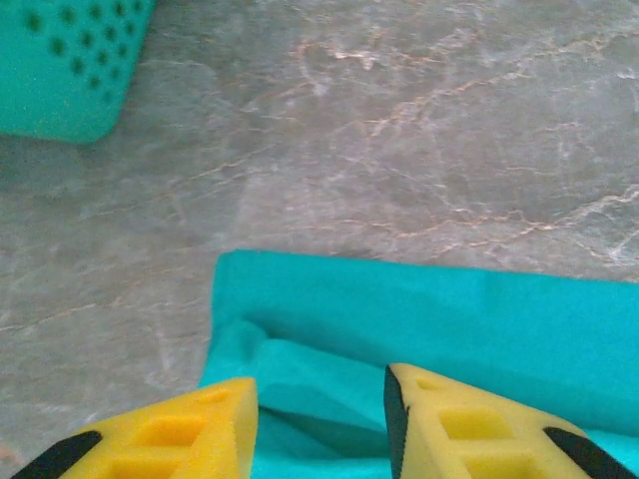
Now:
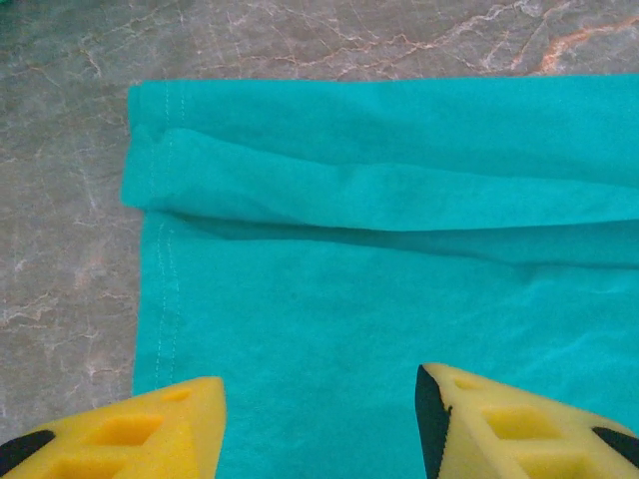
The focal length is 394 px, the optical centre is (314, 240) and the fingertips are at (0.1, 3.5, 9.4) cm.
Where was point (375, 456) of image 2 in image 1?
out of view
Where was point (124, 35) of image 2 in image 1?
[212, 181]
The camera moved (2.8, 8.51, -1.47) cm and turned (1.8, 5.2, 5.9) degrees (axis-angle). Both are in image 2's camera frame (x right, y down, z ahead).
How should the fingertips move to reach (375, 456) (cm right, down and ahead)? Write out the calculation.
Same point in image 1: out of view, so can't triangulate
Depth ≈ 16.3 cm
Right of the camera = (x - centre x) * depth / focal length = (375 - 314) * 16.3 / 394 = 2.5 cm
Down from the camera = (y - centre y) * depth / focal length = (456 - 240) * 16.3 / 394 = 8.9 cm
Offset = (right, down, depth) - fingertips = (2.5, 8.9, 16.3) - (0.1, 3.5, 9.4) = (2.4, 5.4, 6.9) cm
Would closing now pinch that exact spot? no
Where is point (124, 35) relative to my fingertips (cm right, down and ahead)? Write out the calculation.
Same point in image 1: (212, 181)
Lens distortion: small
Corrected for the turn = (212, 181) rotated by (-1.8, -5.2, -5.9) degrees = (168, 205)
Shift in y = 205 - 35 = 170 px
Pixels from centre = 205 - 240 = -35 px
Depth = (focal length * move down - pixels from centre * move ahead) / shift = (394 * 8.51 - (-35) * (-1.47)) / 170 = (3352.94 - 51.45) / 170 = 3301.49 / 170 = 19.4 cm
Right of the camera ≈ -9.5 cm
Down from the camera ≈ -10.2 cm
Offset = (right, down, depth) - fingertips = (-9.5, -10.2, 19.4) - (0.1, 3.5, 9.4) = (-9.6, -13.7, 10.0) cm
Would closing now pinch that exact spot? no
